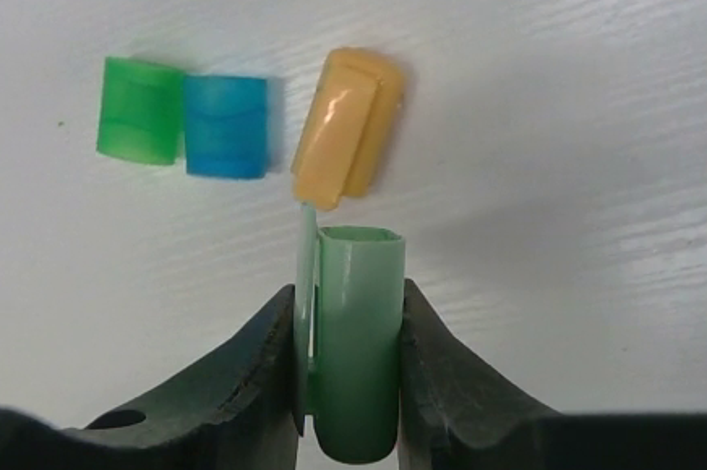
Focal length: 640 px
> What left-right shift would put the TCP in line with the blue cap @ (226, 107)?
38 mm to the left.
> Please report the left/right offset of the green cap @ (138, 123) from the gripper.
67 mm to the left.
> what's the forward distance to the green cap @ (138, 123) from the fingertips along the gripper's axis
68 mm.
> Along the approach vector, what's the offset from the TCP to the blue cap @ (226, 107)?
66 mm.
